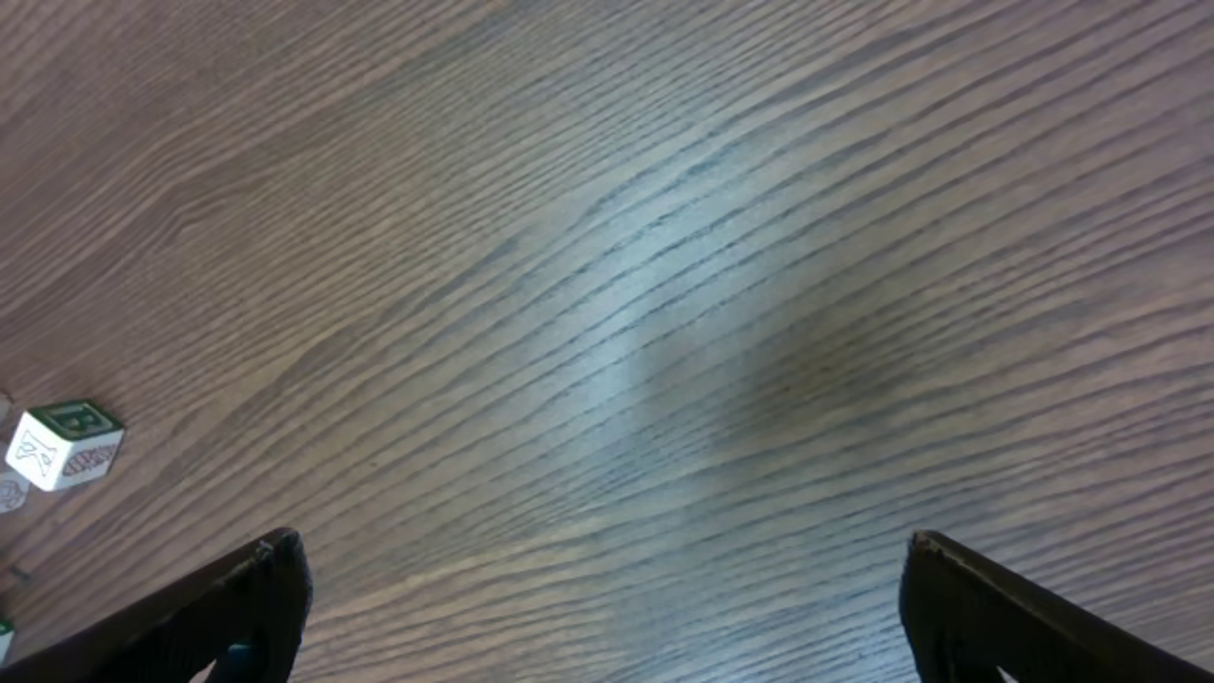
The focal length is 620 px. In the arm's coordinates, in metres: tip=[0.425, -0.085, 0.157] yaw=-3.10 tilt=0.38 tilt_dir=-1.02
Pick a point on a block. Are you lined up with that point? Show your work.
Block: at (69, 435)
Where the gripper would land: (679, 384)
Gap right in the image ≈ -0.291 m
Gap up in the image ≈ -0.033 m
Image right, in the arm's axes = (cos(yaw), sin(yaw)) = (cos(-3.10), sin(-3.10)) = (-0.999, -0.042)
Image up, in the arm's axes = (-sin(yaw), cos(yaw)) = (0.042, -0.999)
Move = gap right * image right + gap up * image up = -0.291 * (-0.999, -0.042) + (-0.033) * (0.042, -0.999) = (0.289, 0.045) m
New position = tip + move = (0.425, -0.085) + (0.289, 0.045) = (0.714, -0.040) m
Length of the move = sqrt(0.289^2 + 0.045^2) = 0.292 m
Lined up (within 0.02 m)? 0.292 >= 0.02, so no
